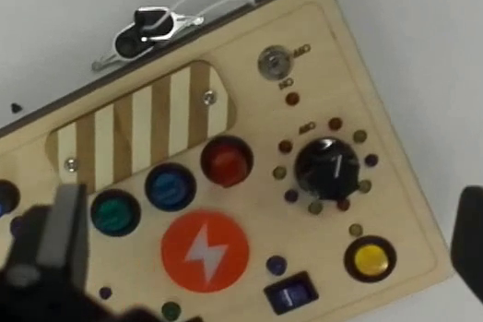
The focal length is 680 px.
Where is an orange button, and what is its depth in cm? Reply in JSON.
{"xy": [203, 241], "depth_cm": 30.4}
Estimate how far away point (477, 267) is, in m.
0.152
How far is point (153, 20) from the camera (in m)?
0.304
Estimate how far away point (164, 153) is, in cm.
29.3
